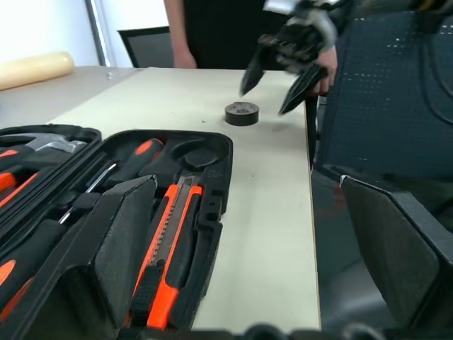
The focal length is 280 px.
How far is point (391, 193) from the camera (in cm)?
7.7
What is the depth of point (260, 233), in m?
0.210
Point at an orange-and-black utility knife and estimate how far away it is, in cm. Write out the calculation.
Position in the image: (172, 244)
Opposite edges: (150, 244), (191, 257)
Size in the image = sqrt((191 - 150)^2 + (257 - 244)^2) = 43 px
True size: about 2.8 cm
Distance from the camera = focal length * true size / size in the image = 280 * 2.8 / 43 = 18.2 cm
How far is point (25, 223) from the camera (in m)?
0.192
